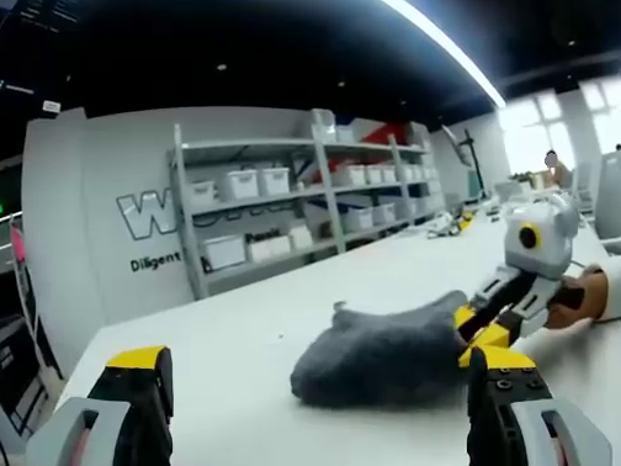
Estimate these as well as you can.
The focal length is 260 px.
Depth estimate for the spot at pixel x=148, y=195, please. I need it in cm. 227 cm from the camera.
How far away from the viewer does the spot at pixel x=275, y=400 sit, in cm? Maybe 27 cm.
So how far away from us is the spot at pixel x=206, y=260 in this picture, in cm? The depth is 228 cm.
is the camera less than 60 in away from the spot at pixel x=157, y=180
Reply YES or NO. NO
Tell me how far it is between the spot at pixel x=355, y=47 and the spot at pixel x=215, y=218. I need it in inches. They're about 99 in apart.
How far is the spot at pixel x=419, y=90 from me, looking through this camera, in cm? Looks like 360 cm.
